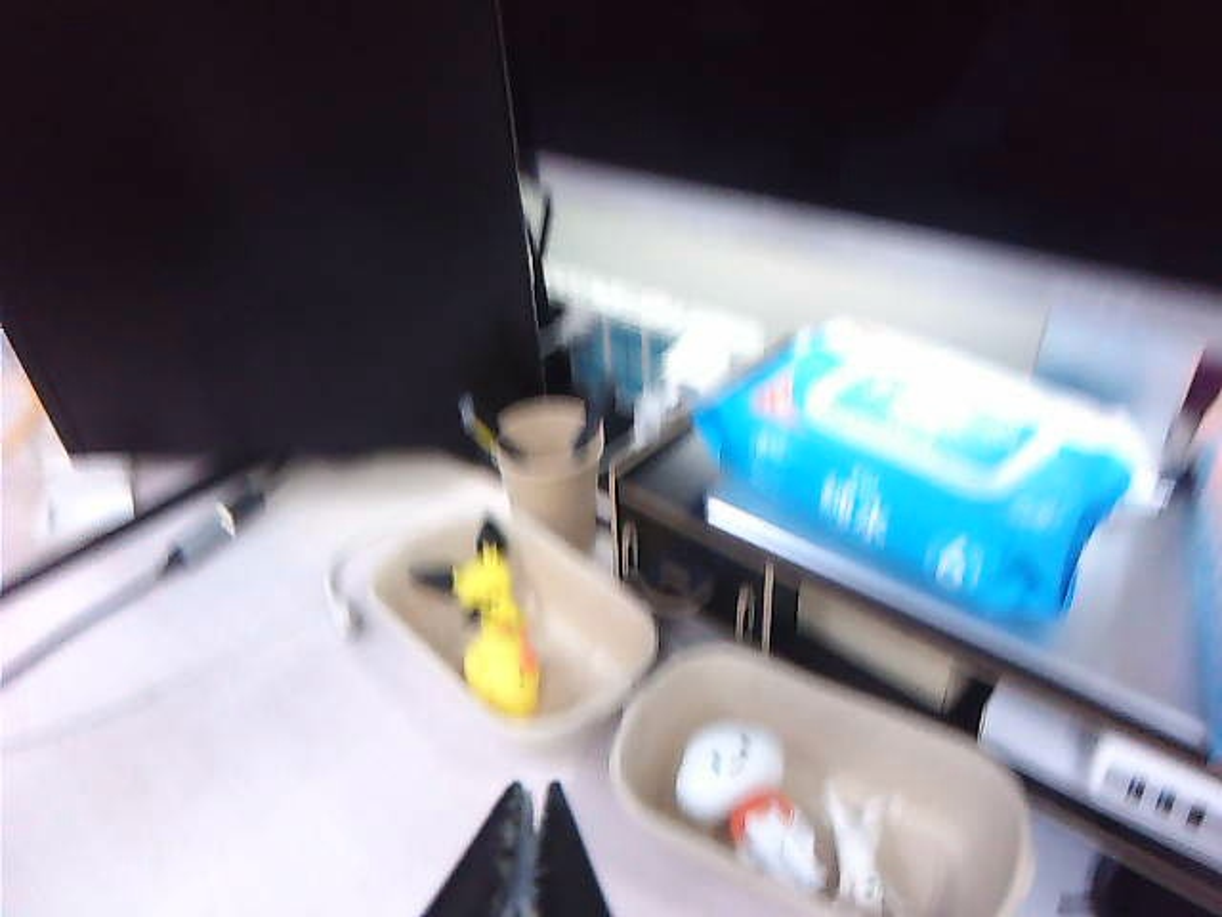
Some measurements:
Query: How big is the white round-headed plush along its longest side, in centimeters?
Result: 6 centimeters.
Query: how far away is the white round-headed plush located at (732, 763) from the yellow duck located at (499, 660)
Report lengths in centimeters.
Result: 14 centimeters.
